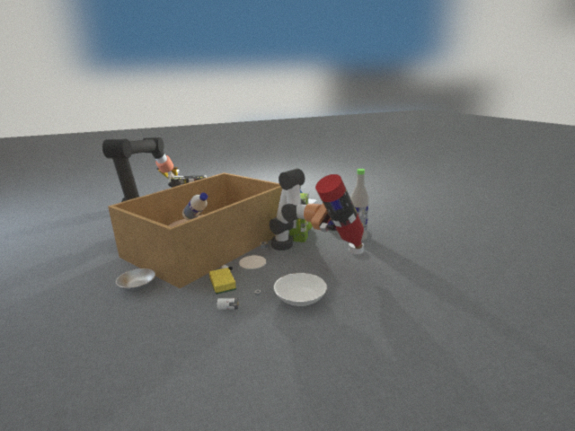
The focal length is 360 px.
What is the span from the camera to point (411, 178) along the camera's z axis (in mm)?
2432

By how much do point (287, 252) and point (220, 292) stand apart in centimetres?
35.9

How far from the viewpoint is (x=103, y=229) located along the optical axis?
174.5cm

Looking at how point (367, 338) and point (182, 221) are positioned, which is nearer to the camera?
point (367, 338)

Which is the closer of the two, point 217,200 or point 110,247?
point 110,247

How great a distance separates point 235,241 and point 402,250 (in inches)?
26.18

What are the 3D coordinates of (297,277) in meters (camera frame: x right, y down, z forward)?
(0.035, 0.207, 1.217)

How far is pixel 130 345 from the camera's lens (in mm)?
975

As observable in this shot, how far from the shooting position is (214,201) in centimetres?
179.0

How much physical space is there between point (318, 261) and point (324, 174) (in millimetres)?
1300

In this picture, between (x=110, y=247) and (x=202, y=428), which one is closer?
(x=202, y=428)

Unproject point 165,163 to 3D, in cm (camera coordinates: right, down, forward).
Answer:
(-65.1, -27.6, 193.2)

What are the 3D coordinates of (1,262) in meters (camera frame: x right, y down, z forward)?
(-1.148, 0.189, 1.449)

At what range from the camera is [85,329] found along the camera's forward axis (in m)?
1.04

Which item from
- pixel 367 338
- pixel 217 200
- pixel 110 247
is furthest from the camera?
pixel 217 200

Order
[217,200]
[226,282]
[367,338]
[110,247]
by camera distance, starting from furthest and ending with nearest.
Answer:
[217,200]
[110,247]
[226,282]
[367,338]

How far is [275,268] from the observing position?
1.34 meters

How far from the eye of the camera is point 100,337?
3.312 ft

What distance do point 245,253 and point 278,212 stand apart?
0.22 meters

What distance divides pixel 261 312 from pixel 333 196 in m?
0.42

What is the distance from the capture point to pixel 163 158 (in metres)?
1.92

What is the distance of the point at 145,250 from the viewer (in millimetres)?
1301

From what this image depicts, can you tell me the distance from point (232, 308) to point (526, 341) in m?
0.81
